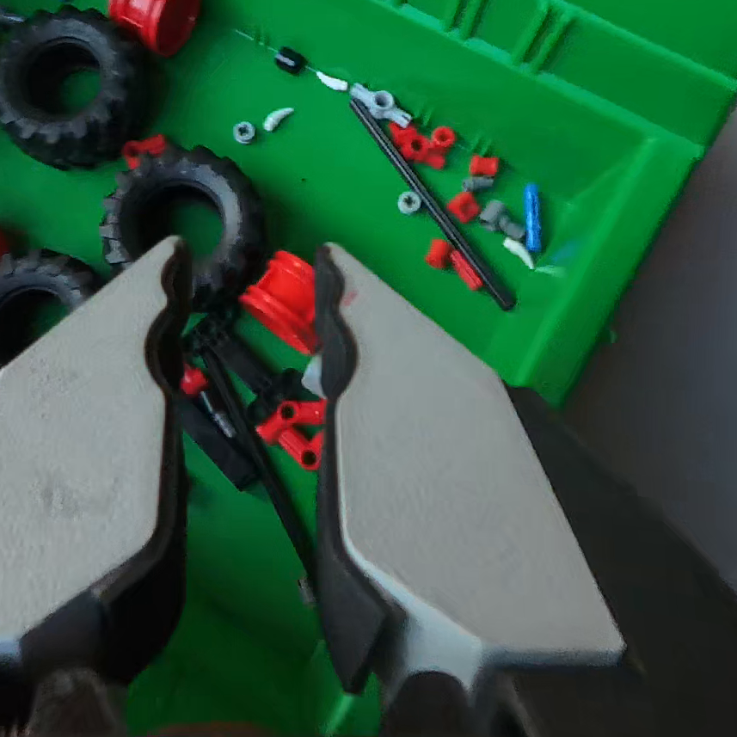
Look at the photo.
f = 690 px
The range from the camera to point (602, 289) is 0.204 metres.
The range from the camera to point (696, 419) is 0.255 metres.
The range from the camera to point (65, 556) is 0.069 metres.
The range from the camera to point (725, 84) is 0.186 metres.
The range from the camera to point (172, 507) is 0.076 metres.
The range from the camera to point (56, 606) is 0.064 metres.
